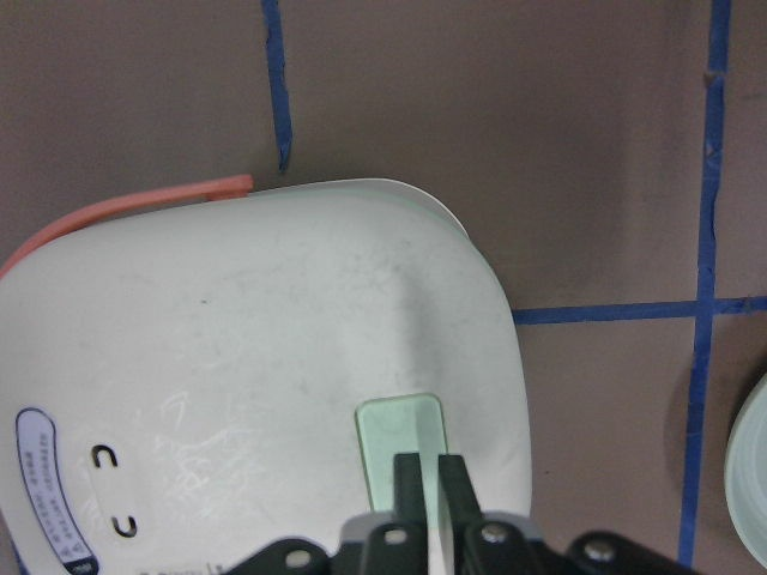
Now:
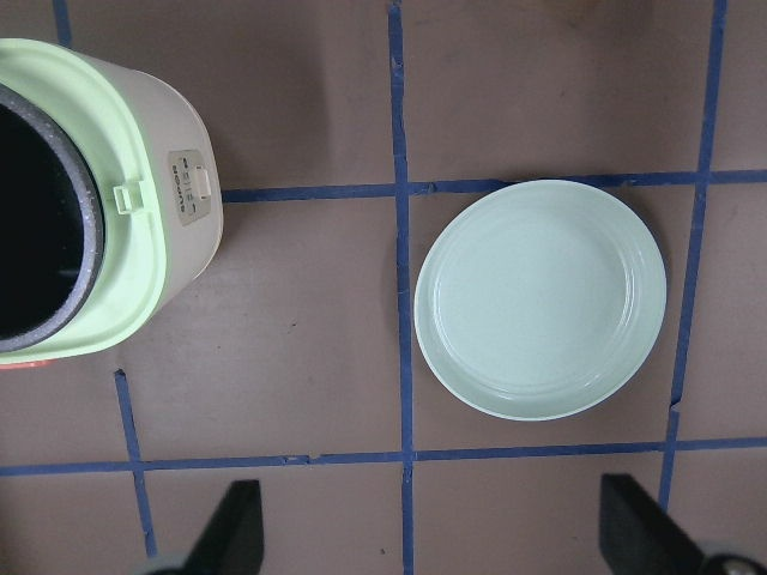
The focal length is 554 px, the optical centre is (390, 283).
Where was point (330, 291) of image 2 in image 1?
[597, 433]
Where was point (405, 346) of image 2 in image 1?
[690, 499]
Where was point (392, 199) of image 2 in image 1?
[691, 320]
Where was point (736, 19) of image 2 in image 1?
out of view
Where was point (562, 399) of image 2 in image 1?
out of view
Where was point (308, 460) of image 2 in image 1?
out of view
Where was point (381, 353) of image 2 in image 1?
[658, 508]
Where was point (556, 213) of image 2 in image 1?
out of view
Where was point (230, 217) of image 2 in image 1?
hidden
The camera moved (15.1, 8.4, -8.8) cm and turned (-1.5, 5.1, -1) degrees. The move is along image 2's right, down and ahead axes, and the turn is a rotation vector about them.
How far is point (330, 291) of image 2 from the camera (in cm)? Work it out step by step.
In image 1: (597, 433)
Lens distortion: small
Corrected for the turn = (597, 433) rotated by (1.5, -5.1, 1) degrees = (539, 417)
Disparity in x = 539 - 330 = 209 px
Pixels from centre = 539 - 390 = 149 px
Depth = (focal length * move right - pixels from centre * move ahead) / disparity = (554 * 15.1 - 149 * (-8.8)) / 209 = (8365.4 - (-1311.2)) / 209 = 9676.6 / 209 = 46.3 cm
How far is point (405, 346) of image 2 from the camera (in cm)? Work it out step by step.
In image 1: (690, 499)
Lens distortion: small
Corrected for the turn = (690, 499) rotated by (1.5, -5.1, 1) degrees = (623, 478)
Disparity in x = 623 - 405 = 218 px
Pixels from centre = 623 - 390 = 233 px
Depth = (focal length * move right - pixels from centre * move ahead) / disparity = (554 * 15.1 - 233 * (-8.8)) / 218 = (8365.4 - (-2050.4)) / 218 = 10415.8 / 218 = 47.8 cm
